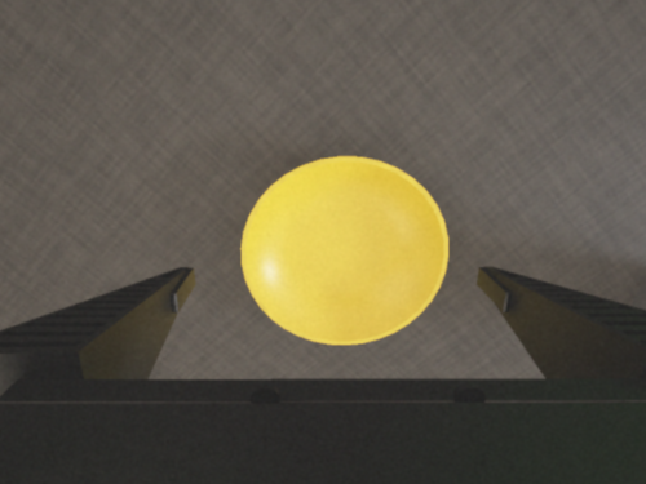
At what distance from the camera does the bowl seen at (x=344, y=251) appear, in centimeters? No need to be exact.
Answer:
Approximately 27 centimeters.
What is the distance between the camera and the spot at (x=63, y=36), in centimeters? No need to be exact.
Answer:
I'd estimate 21 centimeters.
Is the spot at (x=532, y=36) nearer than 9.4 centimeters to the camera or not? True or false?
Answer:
false
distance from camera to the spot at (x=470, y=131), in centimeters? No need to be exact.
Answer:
The depth is 24 centimeters.
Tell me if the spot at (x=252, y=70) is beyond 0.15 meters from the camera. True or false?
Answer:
true
